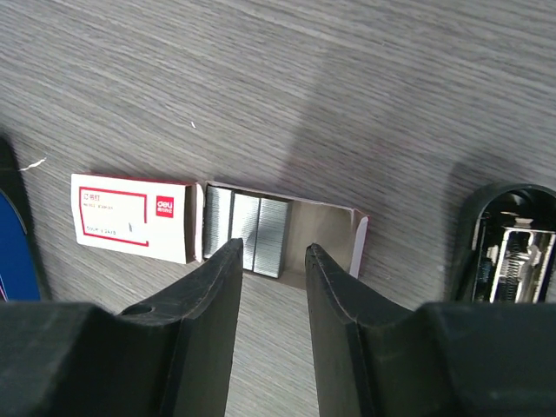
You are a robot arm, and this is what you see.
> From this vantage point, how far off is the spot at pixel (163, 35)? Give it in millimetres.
152
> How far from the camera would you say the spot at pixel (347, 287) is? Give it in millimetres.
93
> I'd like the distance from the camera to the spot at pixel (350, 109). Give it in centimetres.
13.5
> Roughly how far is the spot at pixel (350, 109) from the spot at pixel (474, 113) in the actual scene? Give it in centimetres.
4.5
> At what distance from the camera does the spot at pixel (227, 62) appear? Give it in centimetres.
14.6
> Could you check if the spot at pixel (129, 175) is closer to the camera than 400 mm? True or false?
true
